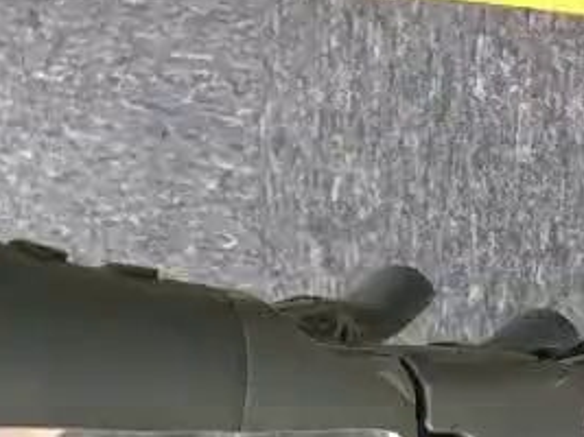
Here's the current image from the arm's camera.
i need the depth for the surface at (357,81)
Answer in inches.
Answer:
33.0 inches
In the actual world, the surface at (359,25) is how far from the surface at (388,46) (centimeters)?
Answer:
3.4 centimeters
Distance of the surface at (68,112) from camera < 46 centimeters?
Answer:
Nope
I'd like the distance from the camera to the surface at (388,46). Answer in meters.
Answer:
0.809 meters
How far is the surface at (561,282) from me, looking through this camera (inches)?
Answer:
29.9 inches
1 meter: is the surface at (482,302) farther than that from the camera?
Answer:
Nope
